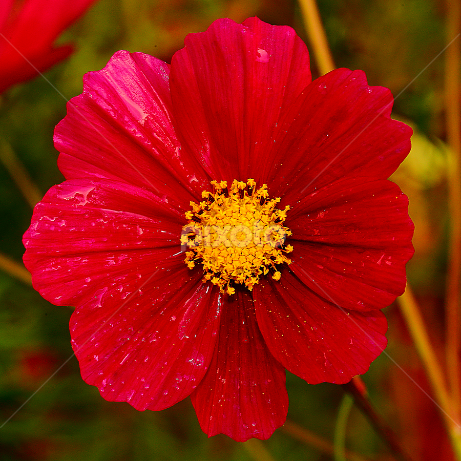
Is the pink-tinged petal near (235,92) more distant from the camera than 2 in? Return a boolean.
True

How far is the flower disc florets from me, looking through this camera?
Roughly 4.3 in from the viewpoint.

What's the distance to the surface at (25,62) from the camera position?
It's 4.3 in away.

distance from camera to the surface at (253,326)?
The depth is 4.4 in.

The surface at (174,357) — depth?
4.2 in or so.

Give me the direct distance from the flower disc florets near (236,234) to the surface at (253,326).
roughly 0.7 in

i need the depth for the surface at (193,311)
Its depth is about 4.4 in.

